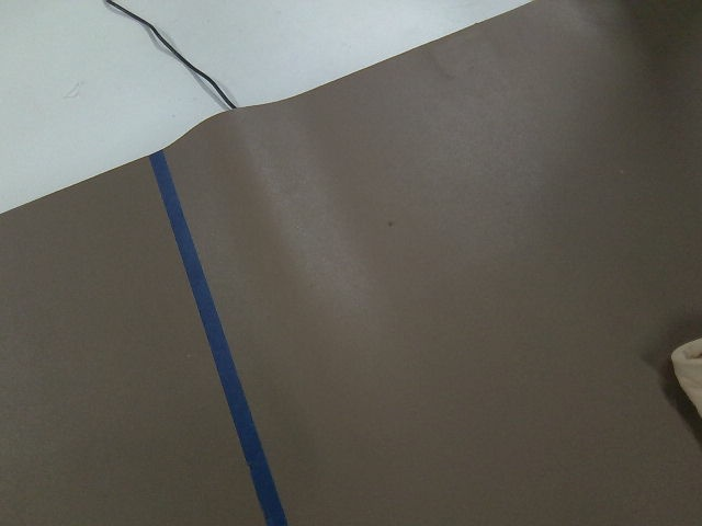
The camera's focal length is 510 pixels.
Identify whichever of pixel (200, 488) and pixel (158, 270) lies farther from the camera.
pixel (158, 270)
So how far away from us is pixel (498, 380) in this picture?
27.1 centimetres
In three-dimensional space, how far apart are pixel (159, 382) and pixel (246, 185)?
13.1 centimetres
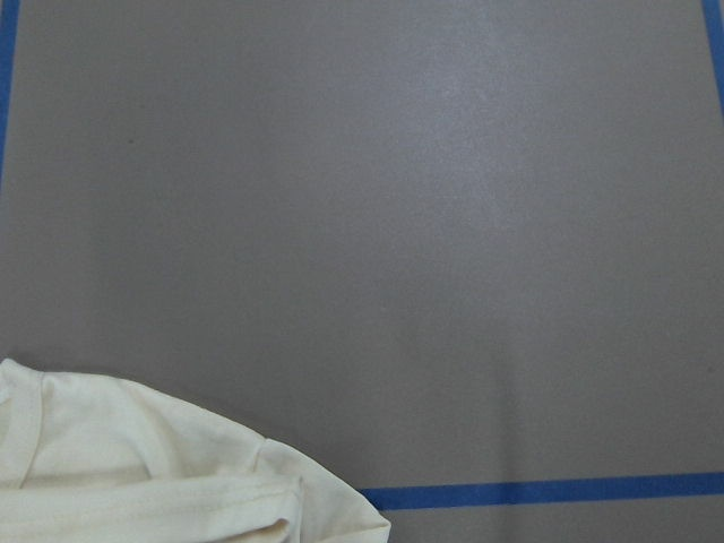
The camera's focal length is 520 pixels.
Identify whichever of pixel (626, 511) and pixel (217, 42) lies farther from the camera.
pixel (217, 42)
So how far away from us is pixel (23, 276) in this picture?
26.9 centimetres
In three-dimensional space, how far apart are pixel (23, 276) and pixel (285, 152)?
15.0 centimetres
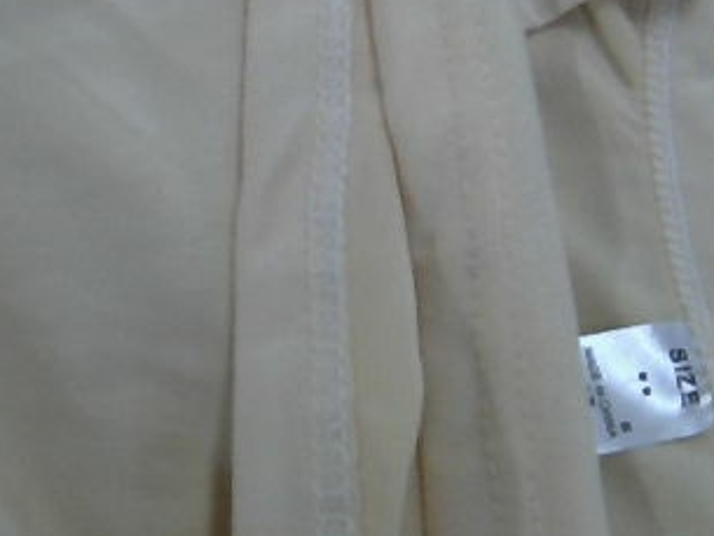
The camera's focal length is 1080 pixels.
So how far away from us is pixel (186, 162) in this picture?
19.9 centimetres
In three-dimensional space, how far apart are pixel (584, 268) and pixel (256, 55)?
7.3 centimetres
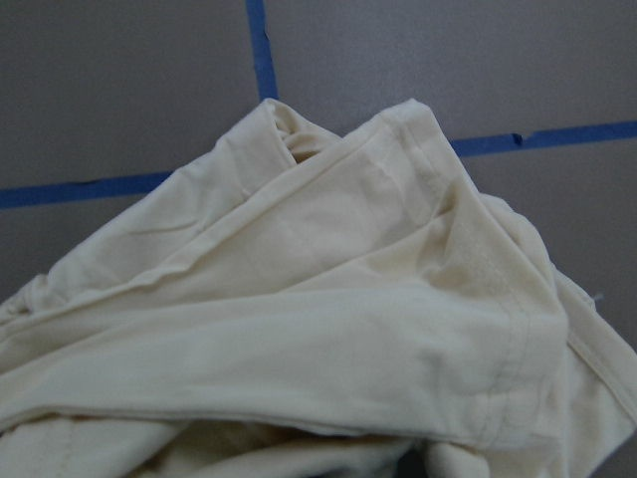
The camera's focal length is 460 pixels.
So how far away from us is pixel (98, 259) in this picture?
20.4 centimetres
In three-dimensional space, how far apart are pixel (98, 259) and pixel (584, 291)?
22.6 centimetres
